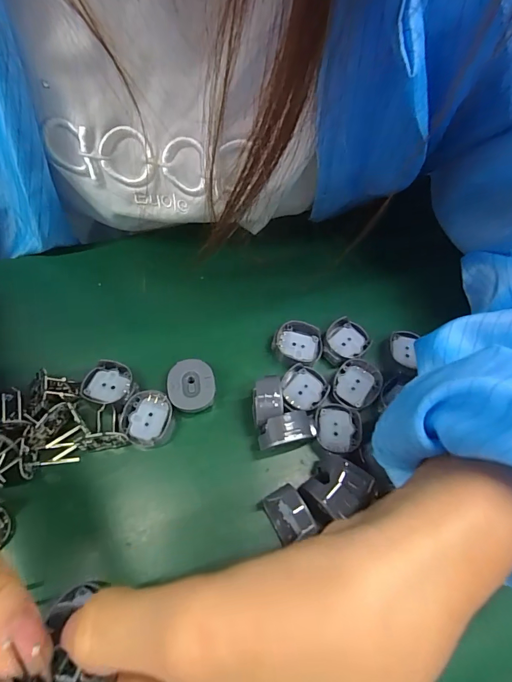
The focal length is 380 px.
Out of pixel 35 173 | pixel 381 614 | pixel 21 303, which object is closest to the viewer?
pixel 381 614

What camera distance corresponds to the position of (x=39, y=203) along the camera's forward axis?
0.692 feet

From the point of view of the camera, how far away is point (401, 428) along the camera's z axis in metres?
0.136

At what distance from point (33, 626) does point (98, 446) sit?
91 millimetres

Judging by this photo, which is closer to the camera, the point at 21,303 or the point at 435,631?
the point at 435,631

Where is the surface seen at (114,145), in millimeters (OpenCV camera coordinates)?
(-71, -99, 193)

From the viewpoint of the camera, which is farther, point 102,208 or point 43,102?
point 102,208

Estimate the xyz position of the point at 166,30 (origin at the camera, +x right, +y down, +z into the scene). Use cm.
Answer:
(-3.4, -11.9, 14.7)

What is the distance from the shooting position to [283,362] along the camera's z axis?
22.9cm

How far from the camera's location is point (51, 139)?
19.2 centimetres

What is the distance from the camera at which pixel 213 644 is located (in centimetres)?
7.9

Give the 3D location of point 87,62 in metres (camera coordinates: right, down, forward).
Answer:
(-0.071, -0.118, 0.162)

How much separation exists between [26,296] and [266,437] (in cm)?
18.4

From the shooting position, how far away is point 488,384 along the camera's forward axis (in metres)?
0.110

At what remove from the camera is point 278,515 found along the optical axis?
18.7cm

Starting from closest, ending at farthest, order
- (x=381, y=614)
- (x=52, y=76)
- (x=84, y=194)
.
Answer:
(x=381, y=614), (x=52, y=76), (x=84, y=194)

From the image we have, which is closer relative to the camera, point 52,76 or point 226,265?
point 52,76

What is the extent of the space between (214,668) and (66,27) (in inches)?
8.32

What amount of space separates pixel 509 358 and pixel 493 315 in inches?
2.03

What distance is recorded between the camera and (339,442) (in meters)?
0.202

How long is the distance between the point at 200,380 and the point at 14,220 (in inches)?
6.20

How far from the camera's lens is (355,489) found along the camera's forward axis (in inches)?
6.89

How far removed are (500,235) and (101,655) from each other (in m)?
0.223
